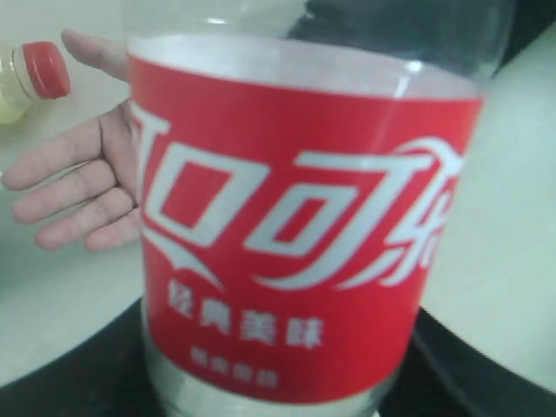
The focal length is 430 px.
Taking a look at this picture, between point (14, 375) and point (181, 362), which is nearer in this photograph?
point (181, 362)

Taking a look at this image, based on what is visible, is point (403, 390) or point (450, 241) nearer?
point (403, 390)

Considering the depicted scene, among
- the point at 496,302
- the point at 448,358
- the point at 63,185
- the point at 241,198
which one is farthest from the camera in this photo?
the point at 496,302

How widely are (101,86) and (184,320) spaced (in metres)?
0.326

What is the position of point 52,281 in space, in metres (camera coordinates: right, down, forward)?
(-0.165, 0.068, 0.318)

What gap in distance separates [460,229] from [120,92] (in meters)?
0.307

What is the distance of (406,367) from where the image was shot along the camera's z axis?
0.276 ft

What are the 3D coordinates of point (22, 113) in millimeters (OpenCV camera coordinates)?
(-181, -54, 308)

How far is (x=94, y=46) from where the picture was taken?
25.8 centimetres

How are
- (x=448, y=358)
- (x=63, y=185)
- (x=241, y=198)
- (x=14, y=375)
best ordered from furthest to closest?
1. (x=14, y=375)
2. (x=63, y=185)
3. (x=448, y=358)
4. (x=241, y=198)

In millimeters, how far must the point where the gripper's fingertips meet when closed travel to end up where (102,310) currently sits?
245

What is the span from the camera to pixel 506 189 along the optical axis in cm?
38.1

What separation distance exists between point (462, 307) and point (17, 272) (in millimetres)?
348

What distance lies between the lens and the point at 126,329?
8.4cm

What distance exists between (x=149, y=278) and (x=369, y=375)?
1.55 inches

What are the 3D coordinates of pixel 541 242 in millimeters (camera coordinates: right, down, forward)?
(232, 47, 377)

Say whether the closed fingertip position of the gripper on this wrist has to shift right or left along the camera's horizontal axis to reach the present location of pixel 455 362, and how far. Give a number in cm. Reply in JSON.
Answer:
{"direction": "right", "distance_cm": 2.9}

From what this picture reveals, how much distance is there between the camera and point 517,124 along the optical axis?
1.287 feet

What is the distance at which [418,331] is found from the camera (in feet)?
0.280

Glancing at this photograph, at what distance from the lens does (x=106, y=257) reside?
0.326 m

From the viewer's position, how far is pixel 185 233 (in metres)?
0.058

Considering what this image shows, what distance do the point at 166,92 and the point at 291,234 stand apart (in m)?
0.024

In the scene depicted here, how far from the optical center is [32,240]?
1.051ft

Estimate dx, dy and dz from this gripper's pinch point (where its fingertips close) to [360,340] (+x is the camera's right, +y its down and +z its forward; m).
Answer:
(0.011, -0.009, -0.054)

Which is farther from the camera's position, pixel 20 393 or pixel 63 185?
pixel 63 185

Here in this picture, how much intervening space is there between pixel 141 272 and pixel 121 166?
9.5 cm

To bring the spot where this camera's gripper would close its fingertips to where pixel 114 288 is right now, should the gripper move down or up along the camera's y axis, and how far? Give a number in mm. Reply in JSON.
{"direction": "down", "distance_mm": 43}
